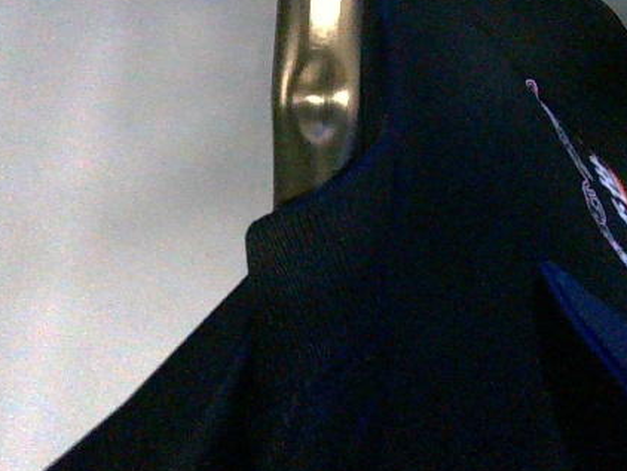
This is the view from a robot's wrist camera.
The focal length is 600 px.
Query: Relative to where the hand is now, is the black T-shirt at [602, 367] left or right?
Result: right
